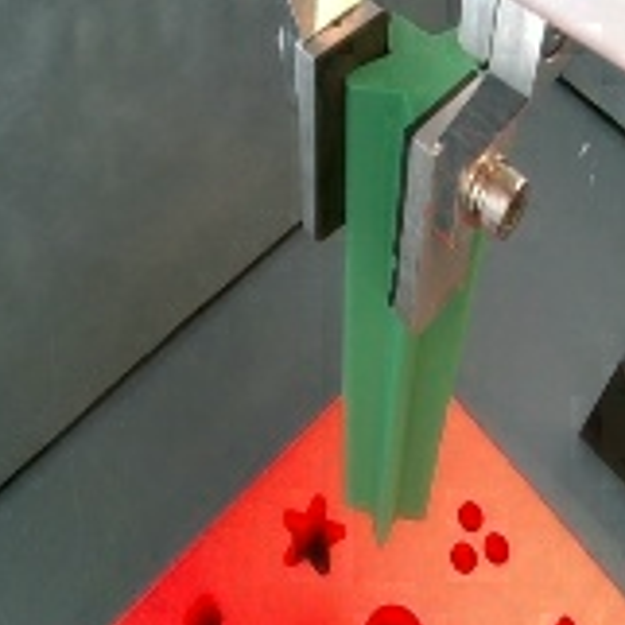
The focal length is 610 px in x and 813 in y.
The counter at column 91, row 219 lies at a distance from the spot at pixel column 207, row 308 of about 99 millimeters.
The camera's distance to the counter at column 91, row 219 comes out to 434 millimeters.
The camera's distance to the spot at pixel column 79, row 506 comes out to 411 millimeters.
Taking depth into account, the spot at pixel column 269, row 599 and the spot at pixel column 36, row 98 are 285 millimeters apart.
The extra depth of the spot at pixel column 102, row 397 over the spot at pixel column 269, row 599 is 118 millimeters.
